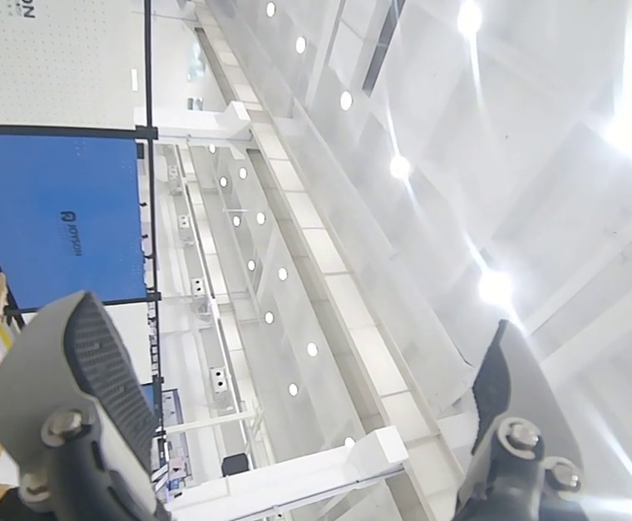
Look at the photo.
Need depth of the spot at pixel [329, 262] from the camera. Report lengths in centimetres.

685.1 centimetres.

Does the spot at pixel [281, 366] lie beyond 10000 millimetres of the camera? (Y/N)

N.

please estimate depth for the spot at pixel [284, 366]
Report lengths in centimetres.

770.2 centimetres.

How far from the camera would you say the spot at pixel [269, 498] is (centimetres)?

501.6 centimetres.

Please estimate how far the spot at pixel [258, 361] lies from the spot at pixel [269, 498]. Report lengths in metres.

2.972 metres.

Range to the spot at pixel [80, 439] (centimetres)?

7.0 centimetres.

